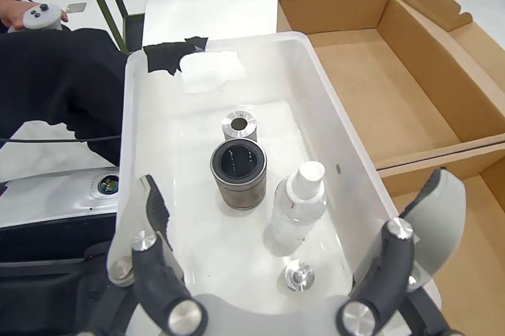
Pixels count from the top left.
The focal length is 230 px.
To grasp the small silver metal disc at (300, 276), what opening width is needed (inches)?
1.2 inches
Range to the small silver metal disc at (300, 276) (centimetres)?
23.0 centimetres
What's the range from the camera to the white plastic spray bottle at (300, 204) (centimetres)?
15.3 centimetres
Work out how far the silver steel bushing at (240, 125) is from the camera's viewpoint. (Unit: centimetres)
25.9 centimetres
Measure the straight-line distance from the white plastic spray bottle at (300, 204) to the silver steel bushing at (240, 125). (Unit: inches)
5.5 inches
